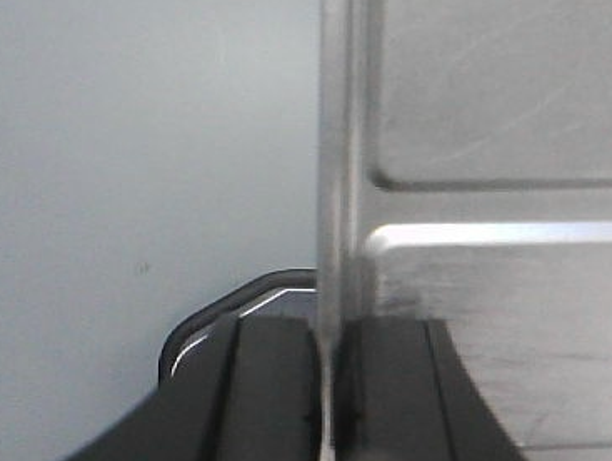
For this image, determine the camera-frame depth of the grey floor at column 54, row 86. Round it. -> 35 in.
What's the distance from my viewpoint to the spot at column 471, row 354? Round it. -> 5 in.
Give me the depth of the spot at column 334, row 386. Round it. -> 5 in.
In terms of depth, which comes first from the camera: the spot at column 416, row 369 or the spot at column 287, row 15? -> The spot at column 416, row 369.
